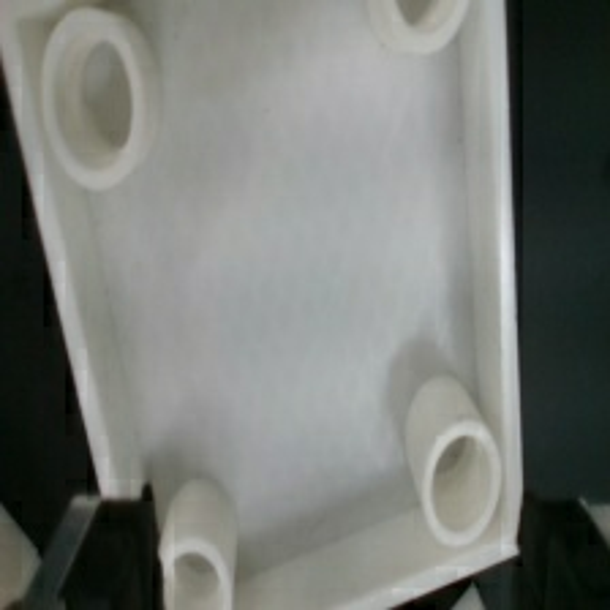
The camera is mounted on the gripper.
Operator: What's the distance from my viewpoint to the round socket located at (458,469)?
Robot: 197 millimeters.
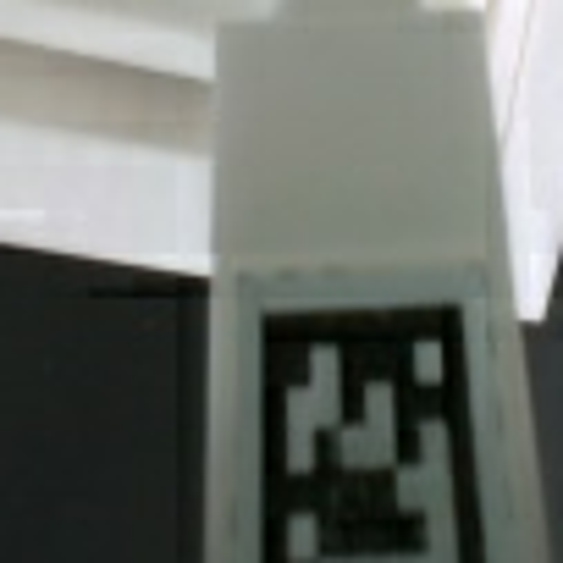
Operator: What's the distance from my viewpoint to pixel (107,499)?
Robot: 291 millimeters.
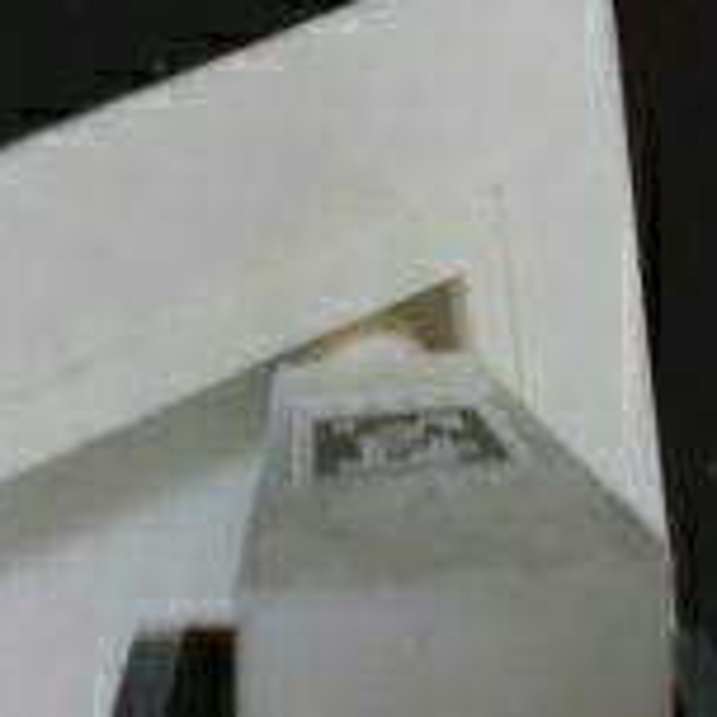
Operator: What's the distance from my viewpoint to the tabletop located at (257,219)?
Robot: 114 millimeters.
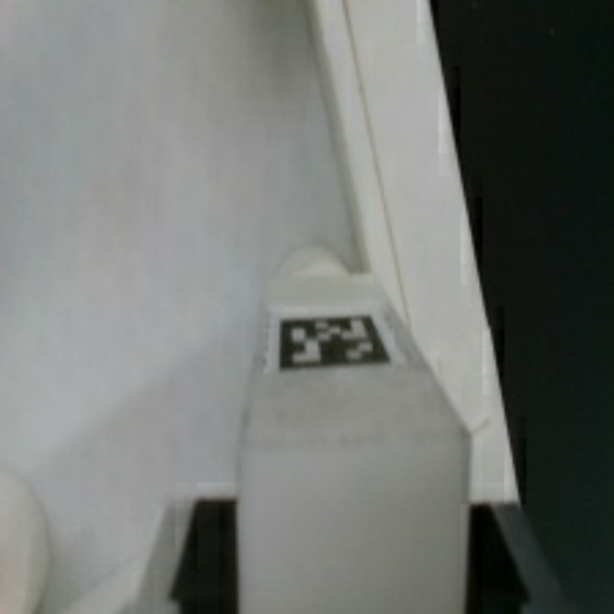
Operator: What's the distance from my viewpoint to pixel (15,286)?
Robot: 142 millimeters.
